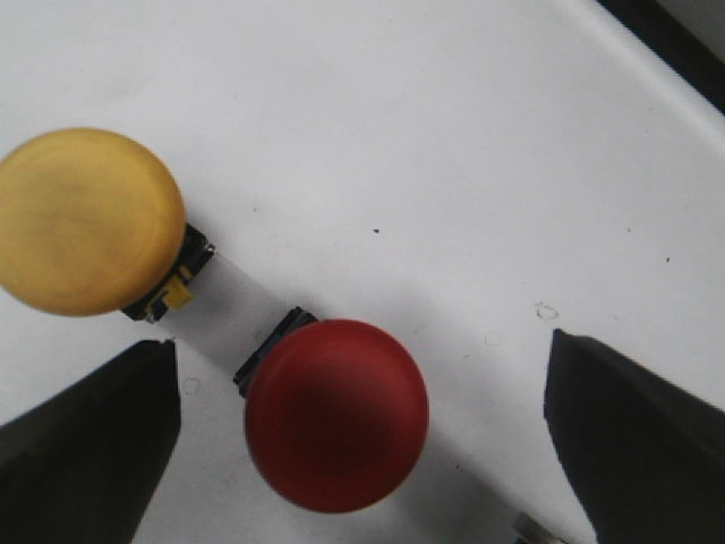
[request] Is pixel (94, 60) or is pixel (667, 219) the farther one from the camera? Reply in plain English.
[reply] Pixel (667, 219) is deeper.
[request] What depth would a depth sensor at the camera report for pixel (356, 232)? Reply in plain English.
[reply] Roughly 0.201 m.
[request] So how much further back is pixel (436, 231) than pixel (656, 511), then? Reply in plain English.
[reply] Around 0.126 m, I think.
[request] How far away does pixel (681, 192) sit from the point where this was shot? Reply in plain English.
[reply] Roughly 0.231 m.
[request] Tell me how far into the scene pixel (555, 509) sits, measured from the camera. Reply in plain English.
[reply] Its depth is about 0.202 m.
